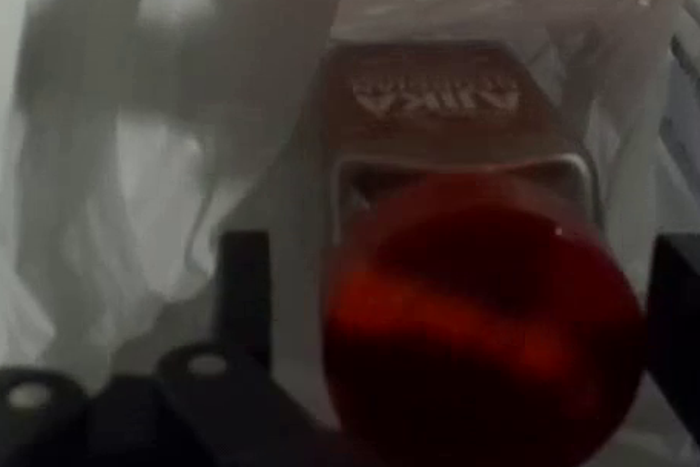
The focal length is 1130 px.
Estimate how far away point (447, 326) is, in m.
0.148
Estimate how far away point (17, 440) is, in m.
0.108
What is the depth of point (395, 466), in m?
0.154
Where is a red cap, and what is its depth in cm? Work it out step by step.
Position in the image: (482, 315)
Opposite edges: (324, 334), (642, 334)
Size in pixels = 642 - 324 = 318 px
Physical size: about 4.2 cm
Distance from the camera = focal length * physical size / size in pixels = 1130 * 4.2 / 318 = 14.9 cm
